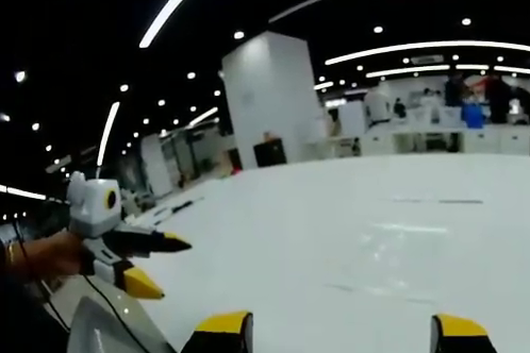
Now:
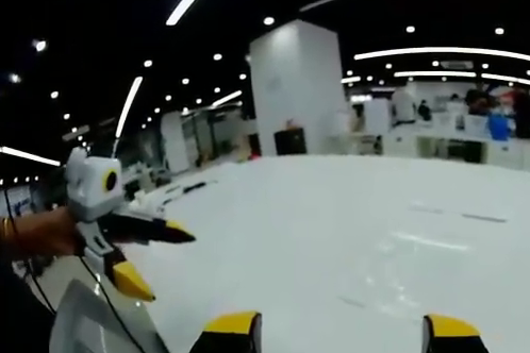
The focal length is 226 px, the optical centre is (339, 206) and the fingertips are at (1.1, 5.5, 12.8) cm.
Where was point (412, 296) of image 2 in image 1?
[400, 279]
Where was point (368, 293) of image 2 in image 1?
[358, 281]
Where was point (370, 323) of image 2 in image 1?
[363, 307]
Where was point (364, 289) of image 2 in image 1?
[353, 277]
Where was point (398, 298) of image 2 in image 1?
[387, 282]
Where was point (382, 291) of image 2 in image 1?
[370, 278]
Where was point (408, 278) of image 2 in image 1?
[395, 263]
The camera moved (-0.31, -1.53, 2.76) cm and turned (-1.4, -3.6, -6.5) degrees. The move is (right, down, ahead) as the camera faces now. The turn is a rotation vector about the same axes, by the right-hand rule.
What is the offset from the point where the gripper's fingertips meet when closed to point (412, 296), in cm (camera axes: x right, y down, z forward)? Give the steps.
In image 1: (400, 279)
Lens distortion: too large to triangulate
Depth ≈ 29.8 cm
Right of the camera ≈ 10.7 cm
Down from the camera ≈ 13.0 cm
Offset = (right, down, depth) − fingertips = (10.7, 13.0, 29.8) − (1.1, 5.5, 12.8) = (9.6, 7.5, 17.0) cm
Between the fingers? no
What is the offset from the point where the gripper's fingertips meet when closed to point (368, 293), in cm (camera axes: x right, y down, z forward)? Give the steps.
In image 1: (358, 281)
Lens distortion: too large to triangulate
Depth ≈ 31.4 cm
Right of the camera ≈ 4.4 cm
Down from the camera ≈ 12.9 cm
Offset = (right, down, depth) − fingertips = (4.4, 12.9, 31.4) − (1.1, 5.5, 12.8) = (3.3, 7.4, 18.6) cm
Between the fingers? no
